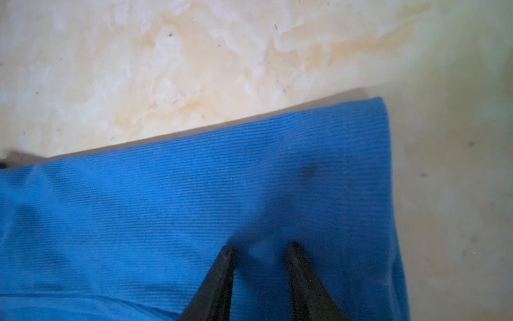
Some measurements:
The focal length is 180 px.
Determine the axial distance between the fingertips and the ribbed cloth at 194,194. [centimeters] No need to be exact. approx. 2 cm
Quick one: in the hand's frame, is the ribbed cloth at 194,194 up or down from the tool line, and how far, in centimeters? No need to be exact. up by 2 cm
What's the lateral misalignment of the ribbed cloth at 194,194 relative to the jaws, in centimeters? No need to be exact. left by 4 cm
